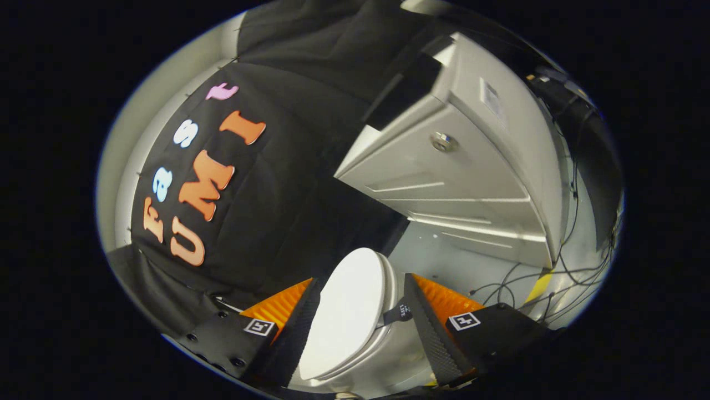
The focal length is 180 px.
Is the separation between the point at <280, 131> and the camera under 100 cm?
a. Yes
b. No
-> a
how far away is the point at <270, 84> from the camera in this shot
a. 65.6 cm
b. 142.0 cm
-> a
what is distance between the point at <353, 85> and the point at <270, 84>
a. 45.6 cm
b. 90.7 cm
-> a
